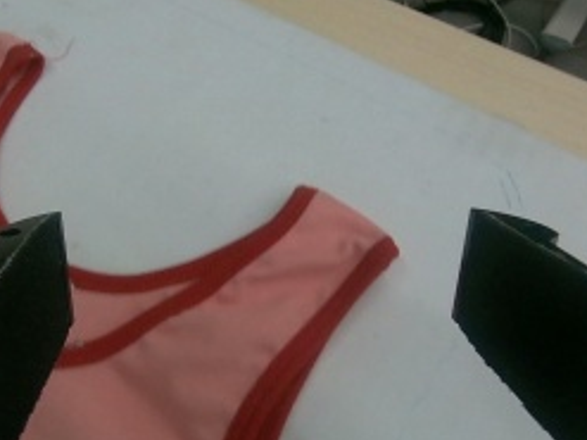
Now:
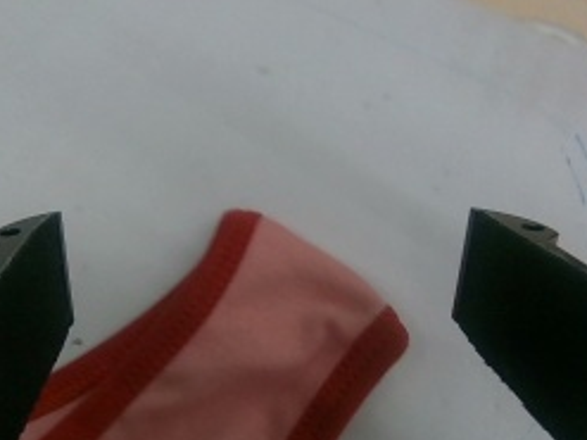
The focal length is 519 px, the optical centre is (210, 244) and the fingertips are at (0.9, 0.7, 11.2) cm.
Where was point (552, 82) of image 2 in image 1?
[496, 143]
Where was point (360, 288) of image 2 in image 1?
[374, 229]
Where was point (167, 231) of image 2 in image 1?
[260, 194]
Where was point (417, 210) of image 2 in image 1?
[410, 199]
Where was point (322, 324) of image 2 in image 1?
[350, 243]
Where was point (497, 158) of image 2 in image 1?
[460, 179]
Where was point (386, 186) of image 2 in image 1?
[393, 185]
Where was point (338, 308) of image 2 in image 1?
[361, 236]
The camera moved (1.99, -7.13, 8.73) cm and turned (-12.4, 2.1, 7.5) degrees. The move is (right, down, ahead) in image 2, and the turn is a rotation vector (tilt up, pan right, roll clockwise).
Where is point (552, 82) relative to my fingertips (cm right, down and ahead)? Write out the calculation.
Same point in image 1: (496, 143)
Lens distortion: small
Corrected for the turn = (496, 143) rotated by (12.4, -2.1, -7.5) degrees = (468, -16)
Shift in y = -16 - 82 = -98 px
Pixels from centre = -16 - 244 = -260 px
Depth = (focal length × move down - pixels from centre × move ahead) / shift = (519 × (-7.13) - (-260) × 8.73) / (-98) = (-3700.47 - (-2269.8)) / (-98) = -1430.67 / (-98) = 14.6 cm
Right of the camera = (x - centre x) × depth / focal length = (552 - 210) × 14.6 / 519 = 9.6 cm
Down from the camera = (y - centre y) × depth / focal length = (82 - 244) × 14.6 / 519 = -4.6 cm
Offset = (right, down, depth) - fingertips = (9.6, -4.6, 14.6) - (0.9, 0.7, 11.2) = (8.7, -5.3, 3.4) cm
Between the fingers? no
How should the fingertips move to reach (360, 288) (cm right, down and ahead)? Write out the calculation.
Same point in image 1: (374, 229)
Lens distortion: small
Corrected for the turn = (374, 229) rotated by (12.4, -2.1, -7.5) degrees = (348, 94)
Shift in y = 94 - 288 = -194 px
Pixels from centre = 94 - 244 = -150 px
Depth = (focal length × move down - pixels from centre × move ahead) / shift = (519 × (-7.13) - (-150) × 8.73) / (-194) = (-3700.47 - (-1309.5)) / (-194) = -2390.97 / (-194) = 12.3 cm
Right of the camera = (x - centre x) × depth / focal length = (360 - 210) × 12.3 / 519 = 3.6 cm
Down from the camera = (y - centre y) × depth / focal length = (288 - 244) × 12.3 / 519 = 1.0 cm
Offset = (right, down, depth) - fingertips = (3.6, 1.0, 12.3) - (0.9, 0.7, 11.2) = (2.7, 0.3, 1.1) cm
Between the fingers? maybe
